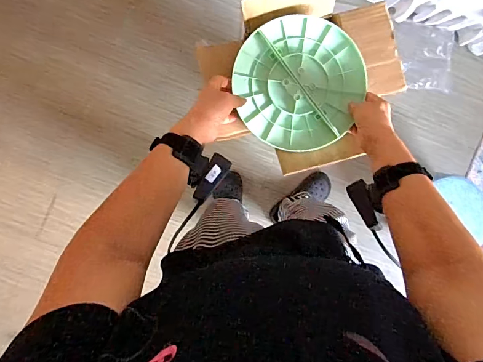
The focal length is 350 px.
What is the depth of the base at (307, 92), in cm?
59.8
